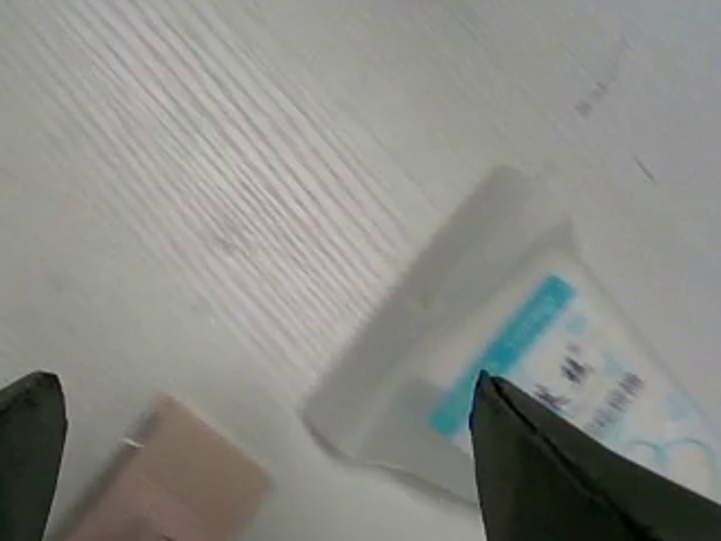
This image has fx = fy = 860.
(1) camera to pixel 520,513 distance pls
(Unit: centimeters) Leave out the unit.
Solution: 11.9
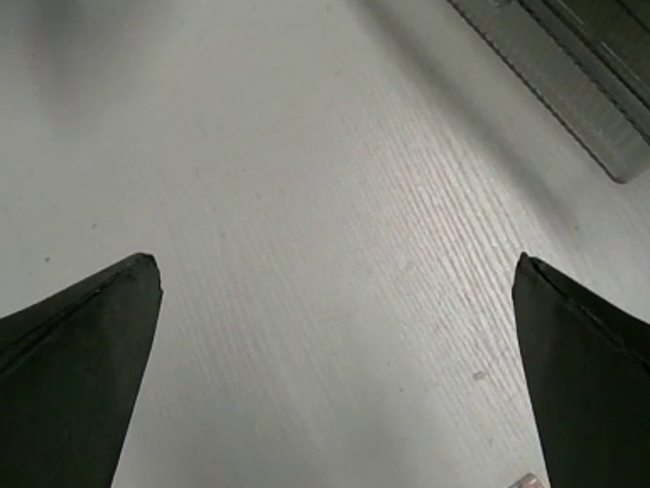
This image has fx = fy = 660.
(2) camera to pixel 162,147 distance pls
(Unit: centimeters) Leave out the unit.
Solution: 37.3
